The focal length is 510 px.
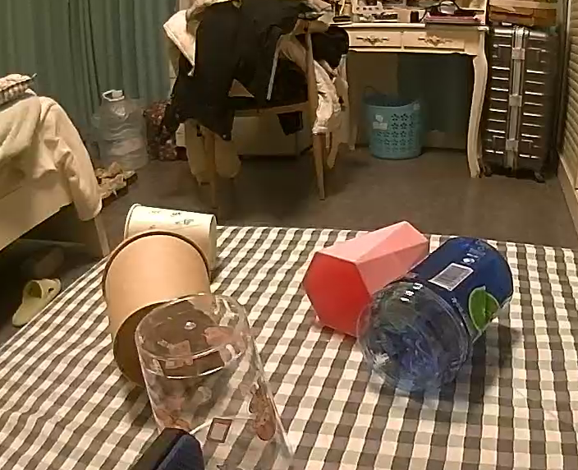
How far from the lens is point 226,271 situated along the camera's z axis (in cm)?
49.2

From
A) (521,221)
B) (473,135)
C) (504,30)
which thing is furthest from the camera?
(473,135)

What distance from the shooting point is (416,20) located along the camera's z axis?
84.86 inches

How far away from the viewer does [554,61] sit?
6.328 ft

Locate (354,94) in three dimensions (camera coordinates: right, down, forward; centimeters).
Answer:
(33.2, -77.4, 269.8)

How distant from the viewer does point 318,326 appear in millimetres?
386

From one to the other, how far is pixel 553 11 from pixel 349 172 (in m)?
1.239

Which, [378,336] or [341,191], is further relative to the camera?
[341,191]

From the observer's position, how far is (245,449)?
0.763 feet

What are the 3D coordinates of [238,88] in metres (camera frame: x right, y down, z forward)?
(-0.191, -0.506, 1.716)

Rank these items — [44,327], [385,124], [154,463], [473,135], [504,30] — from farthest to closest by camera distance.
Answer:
[385,124] > [473,135] > [504,30] > [44,327] > [154,463]

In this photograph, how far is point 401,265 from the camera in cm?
37.7

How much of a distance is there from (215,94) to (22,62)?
7.118 ft

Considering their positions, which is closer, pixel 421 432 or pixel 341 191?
pixel 421 432

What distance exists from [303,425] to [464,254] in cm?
15.8

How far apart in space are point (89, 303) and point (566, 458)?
42.1 cm

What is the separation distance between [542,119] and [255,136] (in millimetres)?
1400

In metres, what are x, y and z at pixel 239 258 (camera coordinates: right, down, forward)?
(-0.051, 0.023, 0.513)

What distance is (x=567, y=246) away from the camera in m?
1.556

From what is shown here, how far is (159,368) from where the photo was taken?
218 mm

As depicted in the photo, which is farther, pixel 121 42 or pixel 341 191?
pixel 121 42

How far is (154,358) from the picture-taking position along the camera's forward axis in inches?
8.64

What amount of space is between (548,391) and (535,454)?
6.1 cm
